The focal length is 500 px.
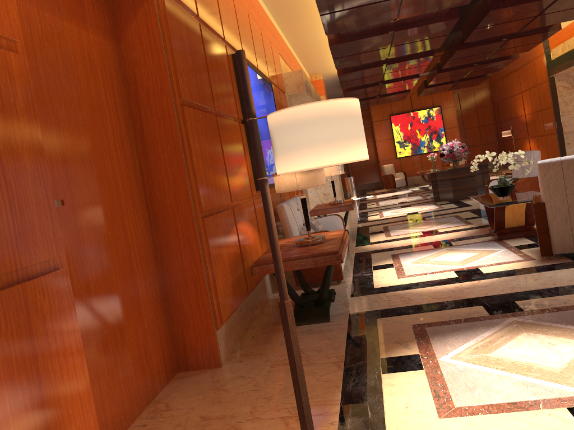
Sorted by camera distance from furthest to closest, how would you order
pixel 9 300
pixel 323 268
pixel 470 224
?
pixel 470 224, pixel 323 268, pixel 9 300

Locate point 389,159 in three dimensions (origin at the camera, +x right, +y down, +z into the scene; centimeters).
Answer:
(409, -141, 1988)

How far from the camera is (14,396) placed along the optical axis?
4.96ft

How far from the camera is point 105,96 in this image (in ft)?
10.3

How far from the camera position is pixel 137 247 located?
3224mm

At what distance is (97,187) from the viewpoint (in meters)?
2.87

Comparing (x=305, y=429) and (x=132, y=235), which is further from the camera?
(x=132, y=235)

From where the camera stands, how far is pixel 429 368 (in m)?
2.86

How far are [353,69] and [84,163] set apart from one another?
9.27 metres

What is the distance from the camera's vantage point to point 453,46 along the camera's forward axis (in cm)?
1114

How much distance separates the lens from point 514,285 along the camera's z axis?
415 cm

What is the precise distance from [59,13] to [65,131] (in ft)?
2.29

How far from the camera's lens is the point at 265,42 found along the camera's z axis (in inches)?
299

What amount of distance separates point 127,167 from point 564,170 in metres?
3.79

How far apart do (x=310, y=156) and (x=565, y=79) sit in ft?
50.8

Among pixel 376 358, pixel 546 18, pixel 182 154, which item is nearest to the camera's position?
pixel 376 358

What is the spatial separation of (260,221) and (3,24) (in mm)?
3620

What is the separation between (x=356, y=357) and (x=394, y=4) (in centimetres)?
522

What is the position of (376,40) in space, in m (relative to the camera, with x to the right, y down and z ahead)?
(1.56, -2.70, 8.65)

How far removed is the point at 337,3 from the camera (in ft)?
20.7

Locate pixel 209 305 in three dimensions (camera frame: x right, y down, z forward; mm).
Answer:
(-537, 768, 3438)

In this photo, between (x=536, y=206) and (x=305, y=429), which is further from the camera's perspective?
(x=536, y=206)

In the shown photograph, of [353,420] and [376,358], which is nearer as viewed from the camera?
[353,420]
